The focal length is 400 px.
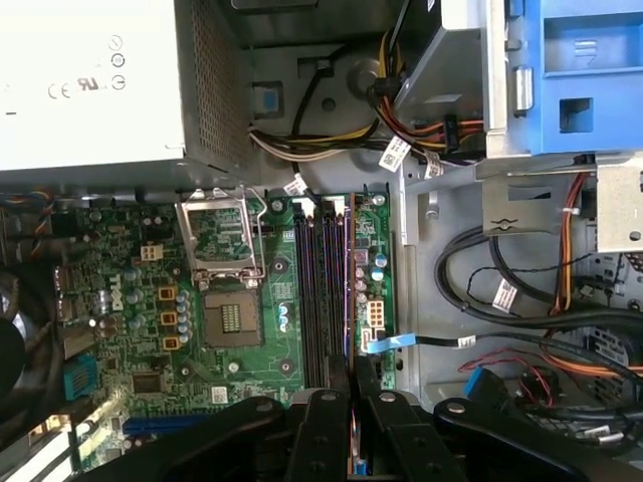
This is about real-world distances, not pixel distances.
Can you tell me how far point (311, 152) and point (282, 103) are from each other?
0.043 m

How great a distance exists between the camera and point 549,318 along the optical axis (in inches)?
10.32

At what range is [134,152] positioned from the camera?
14.0 centimetres

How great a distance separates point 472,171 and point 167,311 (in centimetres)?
23.3

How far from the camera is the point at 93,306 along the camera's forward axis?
293mm

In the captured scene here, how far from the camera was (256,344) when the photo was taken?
0.292 metres

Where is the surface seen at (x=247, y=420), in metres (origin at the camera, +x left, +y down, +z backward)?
(0.019, 0.044, -0.099)

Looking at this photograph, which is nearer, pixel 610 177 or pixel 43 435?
pixel 610 177

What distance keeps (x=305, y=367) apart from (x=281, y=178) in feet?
0.457

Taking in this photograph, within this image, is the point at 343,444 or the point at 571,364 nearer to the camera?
the point at 343,444

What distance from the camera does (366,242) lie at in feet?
0.938

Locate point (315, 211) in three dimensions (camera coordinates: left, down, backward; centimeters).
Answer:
(0.4, -2.3, -27.5)

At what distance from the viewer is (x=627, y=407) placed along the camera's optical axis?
8.36 inches

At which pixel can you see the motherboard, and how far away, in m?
[241, 372], 0.296 m

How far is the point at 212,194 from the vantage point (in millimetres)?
258

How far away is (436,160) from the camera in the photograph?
0.827 feet

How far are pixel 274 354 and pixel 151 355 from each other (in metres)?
0.093

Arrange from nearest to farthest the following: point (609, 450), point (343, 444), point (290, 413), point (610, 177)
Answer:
point (343, 444)
point (290, 413)
point (610, 177)
point (609, 450)
